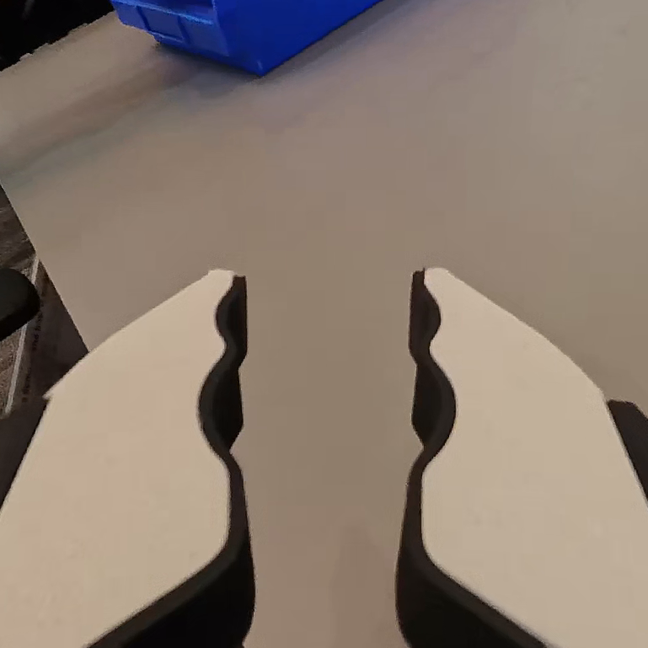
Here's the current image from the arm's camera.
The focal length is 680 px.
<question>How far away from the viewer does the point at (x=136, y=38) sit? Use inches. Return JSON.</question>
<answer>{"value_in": 26}</answer>
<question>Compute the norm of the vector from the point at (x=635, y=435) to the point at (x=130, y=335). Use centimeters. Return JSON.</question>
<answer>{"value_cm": 7}</answer>
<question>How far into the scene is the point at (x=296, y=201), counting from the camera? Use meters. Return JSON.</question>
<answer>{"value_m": 0.36}</answer>
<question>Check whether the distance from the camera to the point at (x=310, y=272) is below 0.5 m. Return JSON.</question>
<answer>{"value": true}</answer>
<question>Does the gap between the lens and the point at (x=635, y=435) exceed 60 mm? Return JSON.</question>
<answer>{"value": true}</answer>
